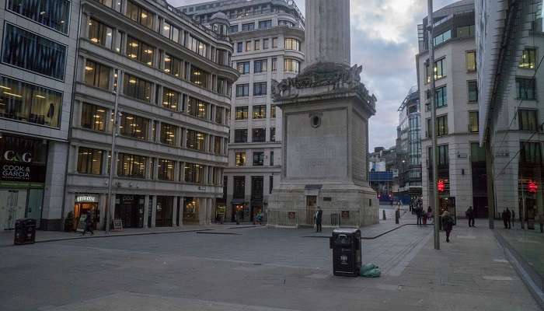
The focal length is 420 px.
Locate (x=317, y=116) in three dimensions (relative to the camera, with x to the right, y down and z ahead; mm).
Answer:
(3475, -3000, 31781)

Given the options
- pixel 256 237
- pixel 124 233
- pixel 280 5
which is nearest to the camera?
pixel 256 237

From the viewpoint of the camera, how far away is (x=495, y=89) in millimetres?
19266

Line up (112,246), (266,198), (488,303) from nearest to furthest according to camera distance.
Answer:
(488,303) → (112,246) → (266,198)

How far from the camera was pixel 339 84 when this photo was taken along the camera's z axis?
30.9 meters

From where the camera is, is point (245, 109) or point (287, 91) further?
point (245, 109)

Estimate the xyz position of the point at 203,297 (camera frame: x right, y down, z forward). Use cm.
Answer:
(-153, 315, 924)

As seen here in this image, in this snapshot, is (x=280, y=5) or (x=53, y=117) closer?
(x=53, y=117)

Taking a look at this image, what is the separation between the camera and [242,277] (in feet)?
38.2

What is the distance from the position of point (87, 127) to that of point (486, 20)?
2947 cm

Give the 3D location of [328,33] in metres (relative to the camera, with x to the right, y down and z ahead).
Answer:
(4.45, -9.60, 32.81)

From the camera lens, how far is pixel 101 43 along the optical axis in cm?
3566

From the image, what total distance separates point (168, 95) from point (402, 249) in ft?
104

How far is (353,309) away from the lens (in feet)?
27.0

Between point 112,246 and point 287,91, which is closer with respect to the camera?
point 112,246

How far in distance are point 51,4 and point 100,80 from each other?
22.3ft

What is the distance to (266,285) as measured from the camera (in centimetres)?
1056

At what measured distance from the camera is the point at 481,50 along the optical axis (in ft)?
83.4

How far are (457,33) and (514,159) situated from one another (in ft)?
158

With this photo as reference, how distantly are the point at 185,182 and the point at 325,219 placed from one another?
801 inches

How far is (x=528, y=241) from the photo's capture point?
10914mm

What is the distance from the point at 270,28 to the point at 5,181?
160 ft

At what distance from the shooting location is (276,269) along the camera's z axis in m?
13.2
